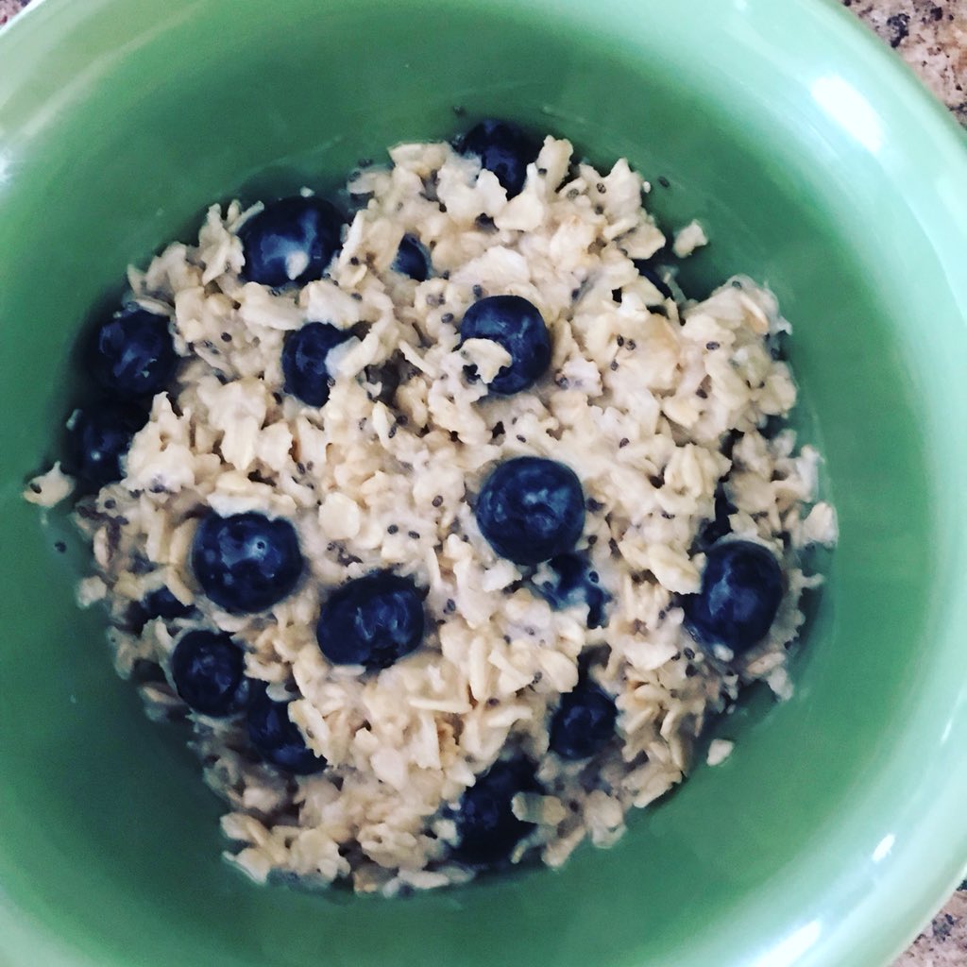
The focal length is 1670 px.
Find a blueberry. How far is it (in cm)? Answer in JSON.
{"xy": [735, 596], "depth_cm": 21.2}
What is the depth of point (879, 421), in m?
0.209
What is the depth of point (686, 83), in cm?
20.7
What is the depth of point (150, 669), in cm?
23.1
